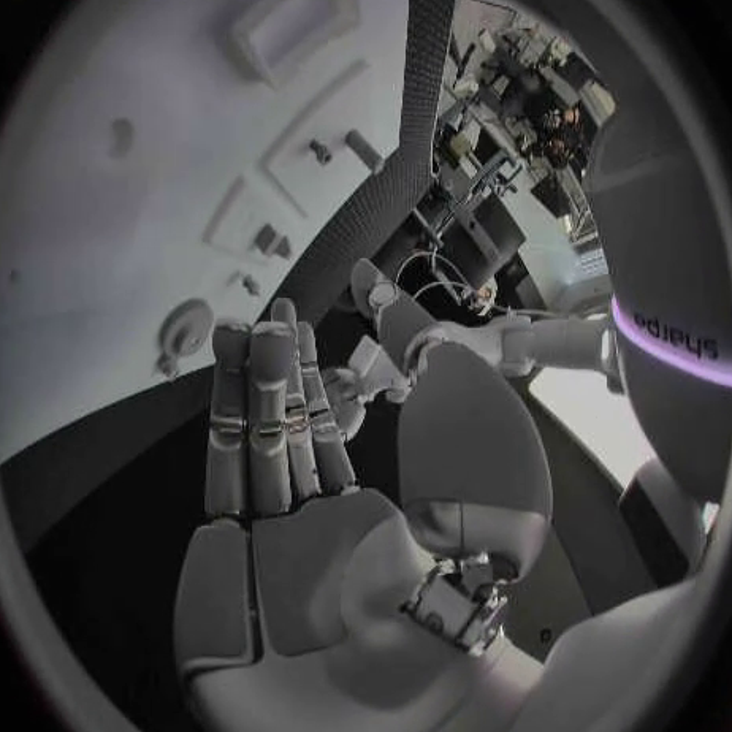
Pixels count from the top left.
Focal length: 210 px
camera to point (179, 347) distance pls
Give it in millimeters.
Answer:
172
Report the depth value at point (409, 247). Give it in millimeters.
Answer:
1334
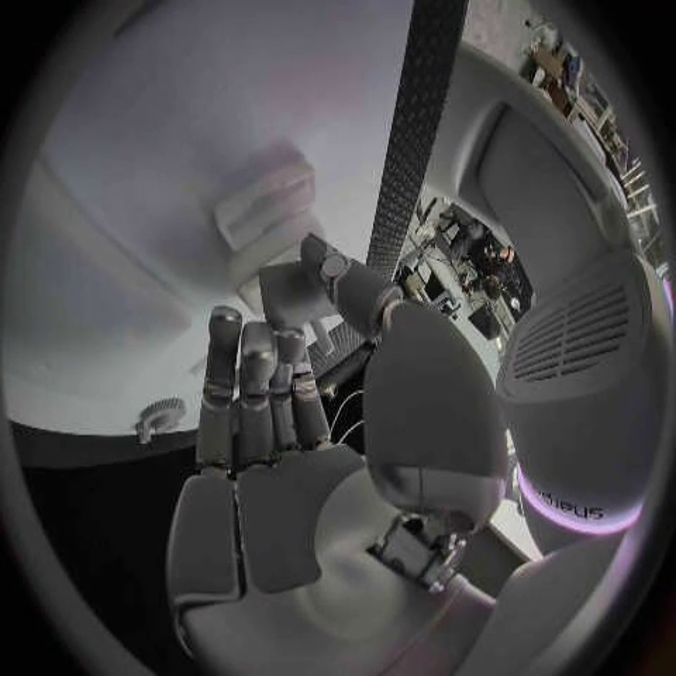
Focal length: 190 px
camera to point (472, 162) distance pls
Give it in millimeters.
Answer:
182
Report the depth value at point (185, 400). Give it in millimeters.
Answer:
200
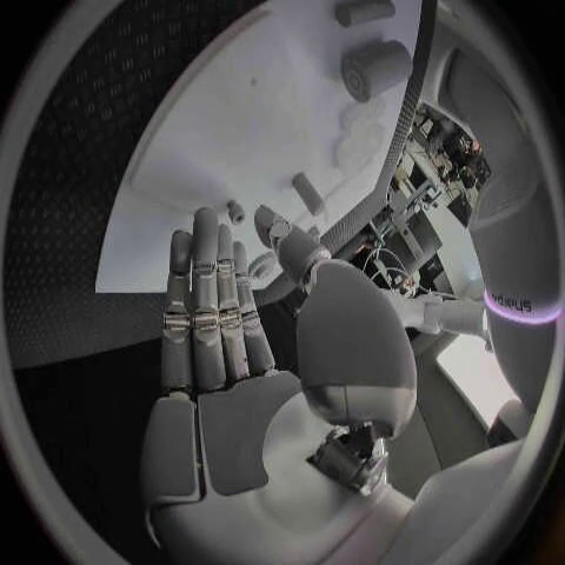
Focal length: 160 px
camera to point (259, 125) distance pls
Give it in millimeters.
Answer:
94
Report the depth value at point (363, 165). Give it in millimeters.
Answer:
217
